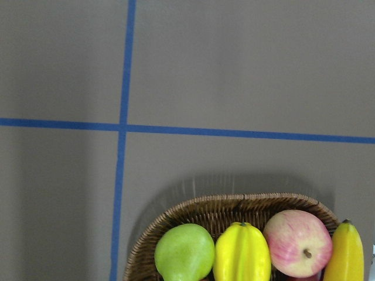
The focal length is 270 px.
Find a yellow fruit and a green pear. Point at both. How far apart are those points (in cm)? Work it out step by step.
Yellow fruit: at (242, 255), depth ~ 32.6 cm
Green pear: at (182, 253), depth ~ 31.9 cm
Offset across the image ~ 7.2 cm
Depth offset = 32.6 - 31.9 = 0.7 cm
Total distance = sqrt(offset across the image**2 + depth offset**2) = sqrt(7.2**2 + 0.7**2) = 7.2 cm
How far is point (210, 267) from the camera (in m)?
0.332
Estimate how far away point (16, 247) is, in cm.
35.0
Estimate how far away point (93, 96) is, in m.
0.353
